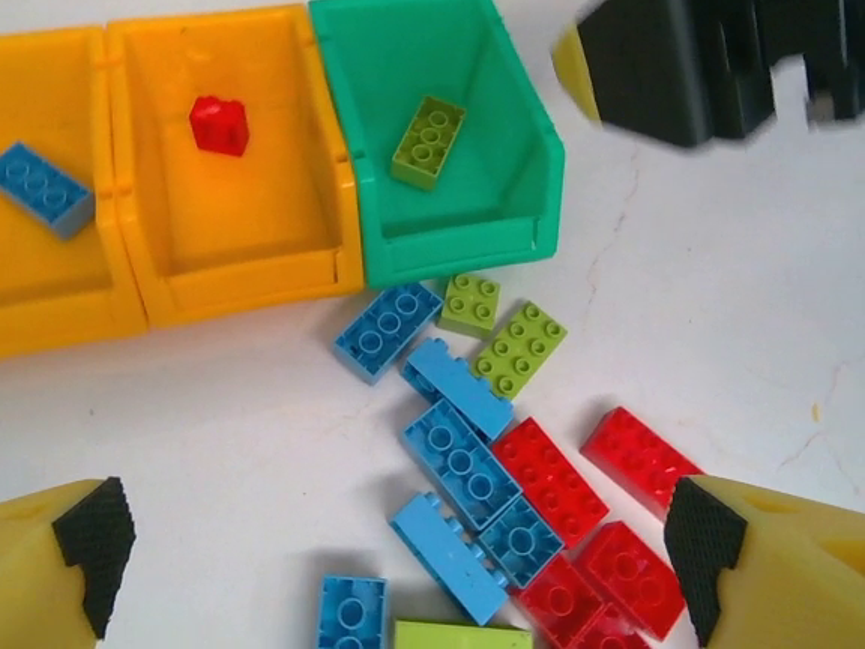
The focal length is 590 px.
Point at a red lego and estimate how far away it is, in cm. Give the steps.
Location: (572, 510)
Opposite edges: (508, 433), (590, 531)
Span in the image = sqrt((590 - 508)^2 + (531 - 433)^2) = 128 px
Actual span: about 6.4 cm
Depth = focal length * actual span / span in the image = 590 * 6.4 / 128 = 29.5 cm
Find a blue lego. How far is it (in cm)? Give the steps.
Location: (442, 442)
Opposite edges: (421, 416), (499, 513)
Span in the image = sqrt((499 - 421)^2 + (513 - 416)^2) = 124 px
Actual span: about 6.5 cm
Depth = focal length * actual span / span in the image = 590 * 6.5 / 124 = 30.9 cm
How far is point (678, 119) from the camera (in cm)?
17.7
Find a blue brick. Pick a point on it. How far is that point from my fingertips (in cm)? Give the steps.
Where the fingertips would meet: pixel (395, 507), depth: about 9.4 cm
Blue brick: pixel (45, 191), depth: about 35.3 cm
Ahead = object depth - fingertip depth = 35.3 - 9.4 = 25.9 cm
Right of the fingertips: about -20.6 cm
Down from the fingertips: about -9.3 cm
Distance = sqrt(ahead^2 + right^2 + down^2) = sqrt(25.9^2 + (-20.6)^2 + (-9.3)^2) = 34.4 cm
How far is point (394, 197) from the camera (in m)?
0.401
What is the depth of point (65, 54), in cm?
34.5
